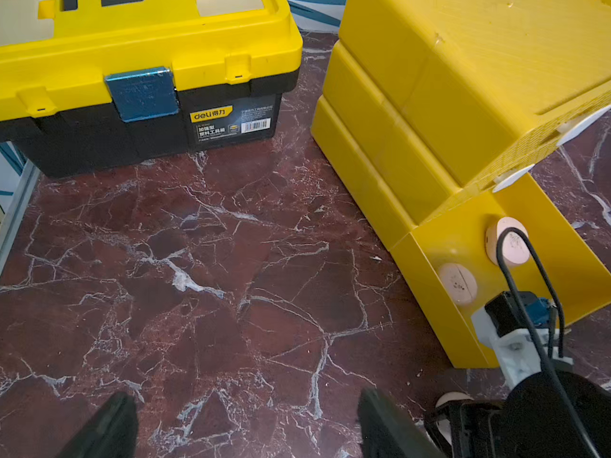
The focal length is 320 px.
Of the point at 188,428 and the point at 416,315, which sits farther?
the point at 416,315

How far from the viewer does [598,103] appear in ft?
0.95

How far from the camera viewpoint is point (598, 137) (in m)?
0.60

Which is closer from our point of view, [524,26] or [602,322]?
[524,26]

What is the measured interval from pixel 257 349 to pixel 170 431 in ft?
0.39

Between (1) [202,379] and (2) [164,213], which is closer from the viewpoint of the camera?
(1) [202,379]

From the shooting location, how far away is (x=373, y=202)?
1.368ft

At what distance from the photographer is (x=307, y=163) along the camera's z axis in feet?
1.57

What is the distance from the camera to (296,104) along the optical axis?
20.42 inches

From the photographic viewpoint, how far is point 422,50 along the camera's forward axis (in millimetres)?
280

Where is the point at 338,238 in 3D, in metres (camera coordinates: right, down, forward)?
(0.040, 0.011, 0.440)

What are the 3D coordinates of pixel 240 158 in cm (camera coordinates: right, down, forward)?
(-9.7, -9.8, 45.9)

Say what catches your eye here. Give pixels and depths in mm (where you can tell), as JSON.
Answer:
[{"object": "cable", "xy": [518, 273]}, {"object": "toolbox", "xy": [126, 45], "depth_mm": 275}, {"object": "corner pink case", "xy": [458, 283], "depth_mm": 417}]

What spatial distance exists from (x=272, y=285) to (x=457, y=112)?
25.1 centimetres

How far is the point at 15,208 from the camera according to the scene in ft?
1.27

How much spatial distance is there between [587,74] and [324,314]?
0.30 metres

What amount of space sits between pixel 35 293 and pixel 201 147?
10.77 inches

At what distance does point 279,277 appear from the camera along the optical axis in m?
0.40
